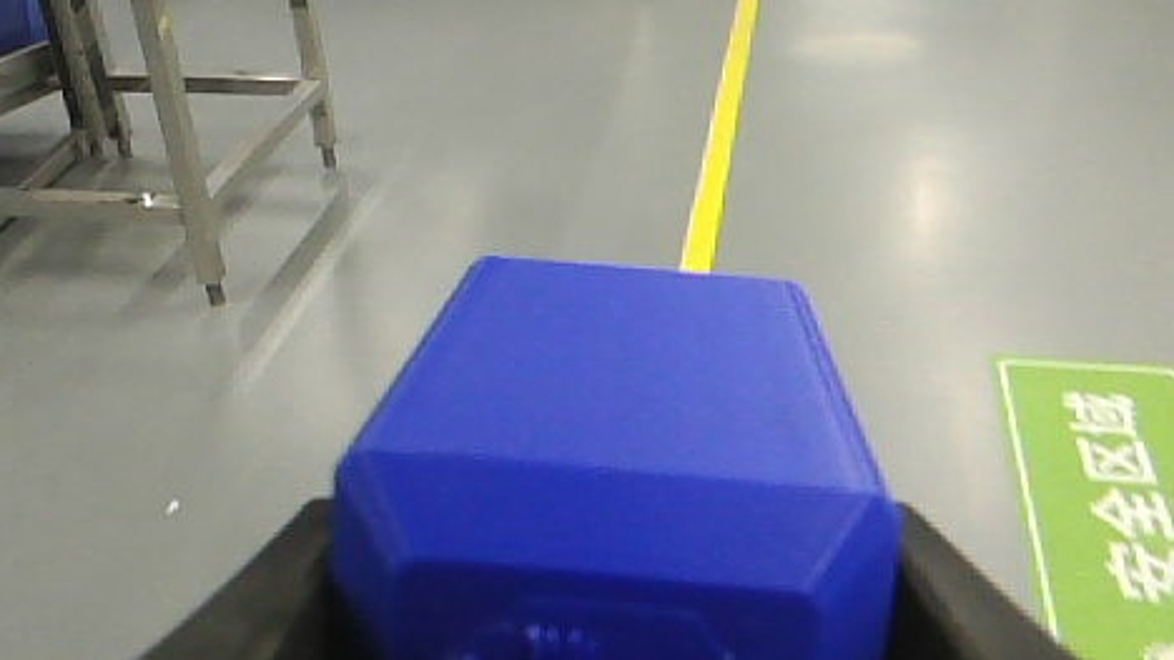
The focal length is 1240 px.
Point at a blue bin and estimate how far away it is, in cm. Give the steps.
Position in the image: (618, 553)
Edges: (342, 590), (891, 590)
Size in the image = 891 - 342 = 549 px
Physical size ≈ 4.3 cm
Distance from the camera = focal length × physical size / size in the image = 1240 × 4.3 / 549 = 9.7 cm
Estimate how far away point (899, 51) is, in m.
3.114
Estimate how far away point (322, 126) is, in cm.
256.8
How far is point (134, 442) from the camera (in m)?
1.803
